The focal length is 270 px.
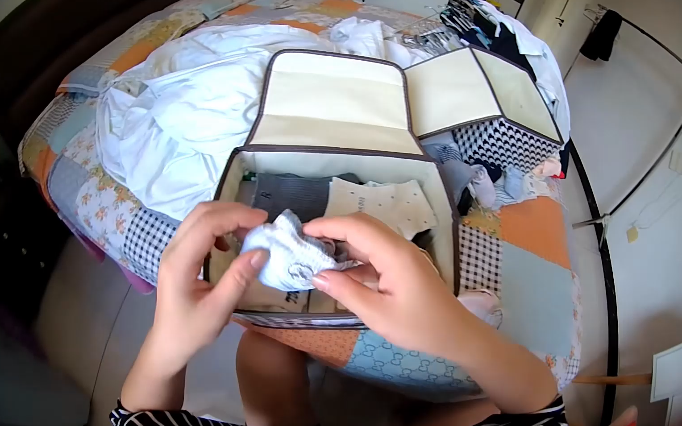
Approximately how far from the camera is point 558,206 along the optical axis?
1.834 ft

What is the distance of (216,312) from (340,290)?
0.290 ft

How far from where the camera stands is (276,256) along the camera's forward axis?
0.612 ft

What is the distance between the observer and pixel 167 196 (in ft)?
1.302

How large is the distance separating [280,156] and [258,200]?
2.54 inches

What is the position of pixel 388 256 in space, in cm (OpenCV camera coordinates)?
(3.0, 2.8, 17.3)

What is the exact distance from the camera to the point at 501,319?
0.329 m

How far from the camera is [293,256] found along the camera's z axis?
0.189 metres

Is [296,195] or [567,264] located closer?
[296,195]

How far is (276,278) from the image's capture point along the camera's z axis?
0.190 m

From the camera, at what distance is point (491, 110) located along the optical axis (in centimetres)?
41.8

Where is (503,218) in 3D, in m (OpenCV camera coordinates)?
(0.341, 0.010, 0.505)

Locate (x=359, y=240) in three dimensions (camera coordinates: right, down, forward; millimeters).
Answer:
(12, 18, 181)

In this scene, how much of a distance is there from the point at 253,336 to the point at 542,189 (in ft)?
2.398

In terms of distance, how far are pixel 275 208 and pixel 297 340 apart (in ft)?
0.648

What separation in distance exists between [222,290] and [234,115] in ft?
0.987

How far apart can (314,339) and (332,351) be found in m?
0.032

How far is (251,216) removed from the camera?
0.179 m

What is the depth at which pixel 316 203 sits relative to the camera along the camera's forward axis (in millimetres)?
335
